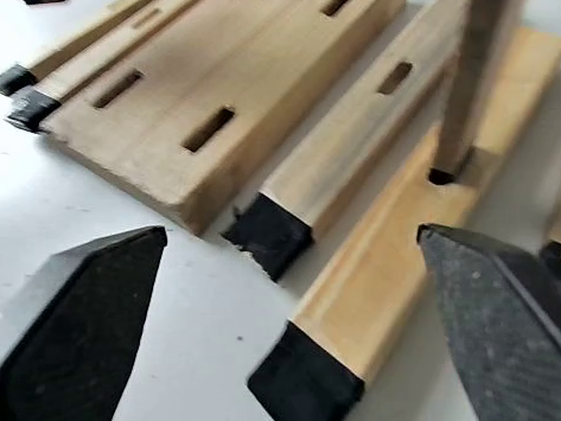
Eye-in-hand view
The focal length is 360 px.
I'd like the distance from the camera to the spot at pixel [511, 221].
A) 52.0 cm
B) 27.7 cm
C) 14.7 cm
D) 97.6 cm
C)
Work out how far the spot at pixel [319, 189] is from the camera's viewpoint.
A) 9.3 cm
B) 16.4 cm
B)
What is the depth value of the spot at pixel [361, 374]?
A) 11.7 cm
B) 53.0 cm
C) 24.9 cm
A)
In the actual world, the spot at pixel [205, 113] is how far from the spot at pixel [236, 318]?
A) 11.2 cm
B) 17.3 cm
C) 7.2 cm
A)
